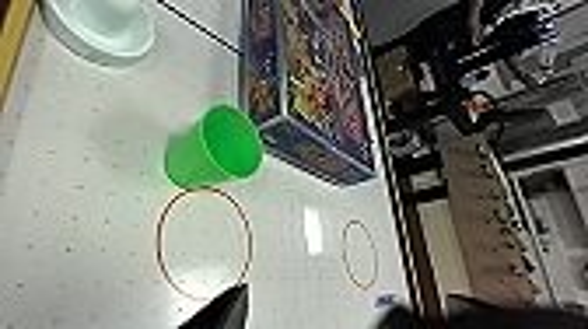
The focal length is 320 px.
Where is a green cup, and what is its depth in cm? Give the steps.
Pixel: (222, 152)
Opposite edges: (183, 186), (253, 123)
Size in the image = √((253 - 183)² + (186 - 123)²) = 94 px
True size ≈ 9.9 cm
Depth = focal length × true size / size in the image = 320 × 9.9 / 94 = 33.7 cm
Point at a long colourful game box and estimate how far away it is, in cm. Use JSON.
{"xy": [306, 106], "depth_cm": 44.6}
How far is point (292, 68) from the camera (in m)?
0.45
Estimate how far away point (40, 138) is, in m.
0.26
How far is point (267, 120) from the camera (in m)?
0.41
